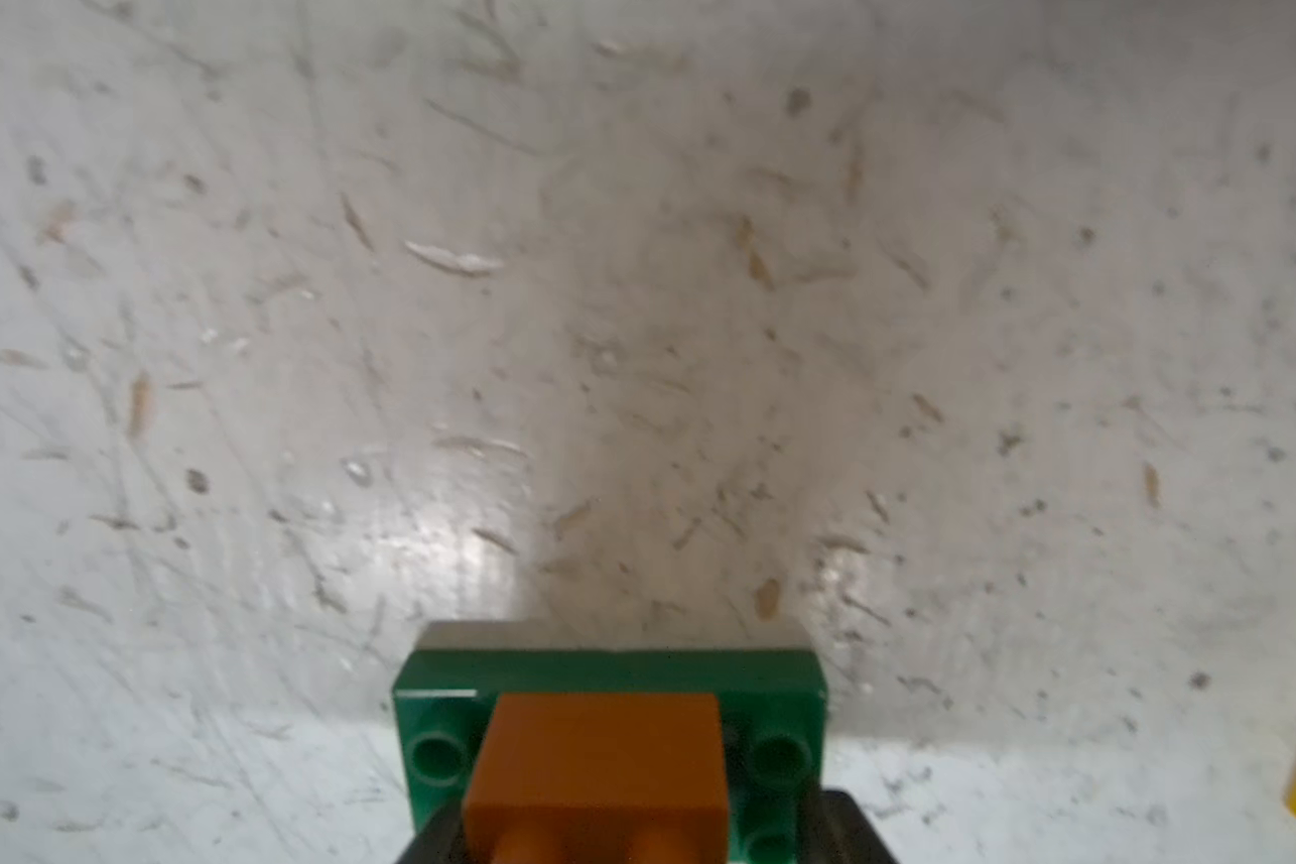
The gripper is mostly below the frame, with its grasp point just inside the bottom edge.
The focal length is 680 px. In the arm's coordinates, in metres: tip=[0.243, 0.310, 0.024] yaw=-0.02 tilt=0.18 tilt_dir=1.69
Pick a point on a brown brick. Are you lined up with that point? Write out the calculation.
Brown brick: pixel (596, 775)
Going straight down, the gripper lands at: (635, 843)
Offset right in the image ≈ -0.004 m
Offset up in the image ≈ 0.017 m
Image right, in the arm's axes = (cos(yaw), sin(yaw)) = (cos(-0.02), sin(-0.02)) = (1.000, -0.020)
Image up, in the arm's axes = (-sin(yaw), cos(yaw)) = (0.020, 1.000)
Move = offset right * image right + offset up * image up = -0.004 * (1.000, -0.020) + 0.017 * (0.020, 1.000) = (-0.004, 0.017) m
Goal = tip + move = (0.243, 0.310) + (-0.004, 0.017) = (0.239, 0.327) m
Length of the move = sqrt((-0.004)^2 + 0.017^2) = 0.017 m
Lined up (within 0.02 m)? 0.017 < 0.02, so yes
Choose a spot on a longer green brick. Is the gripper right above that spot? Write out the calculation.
Longer green brick: pixel (608, 677)
Going straight down, the gripper lands at: (635, 843)
Offset right in the image ≈ -0.004 m
Offset up in the image ≈ 0.017 m
Image right, in the arm's axes = (cos(yaw), sin(yaw)) = (cos(-0.02), sin(-0.02)) = (1.000, -0.020)
Image up, in the arm's axes = (-sin(yaw), cos(yaw)) = (0.020, 1.000)
Move = offset right * image right + offset up * image up = -0.004 * (1.000, -0.020) + 0.017 * (0.020, 1.000) = (-0.004, 0.017) m
Goal = tip + move = (0.243, 0.310) + (-0.004, 0.017) = (0.239, 0.327) m
Length of the move = sqrt((-0.004)^2 + 0.017^2) = 0.017 m
Lined up (within 0.02 m)? 0.017 < 0.02, so yes
